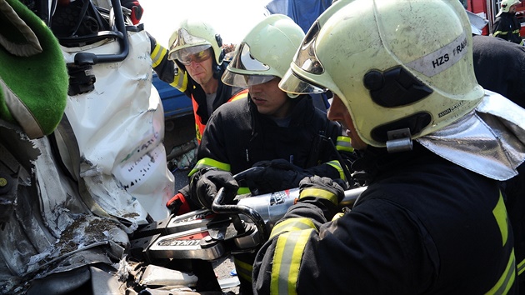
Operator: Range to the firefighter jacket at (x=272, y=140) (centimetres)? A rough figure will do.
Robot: 250 cm.
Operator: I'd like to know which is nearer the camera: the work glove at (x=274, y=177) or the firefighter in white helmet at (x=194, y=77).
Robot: The work glove.
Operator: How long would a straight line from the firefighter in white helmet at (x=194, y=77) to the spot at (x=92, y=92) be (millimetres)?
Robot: 1216 mm.
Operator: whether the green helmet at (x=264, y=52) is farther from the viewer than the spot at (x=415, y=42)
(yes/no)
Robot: Yes.
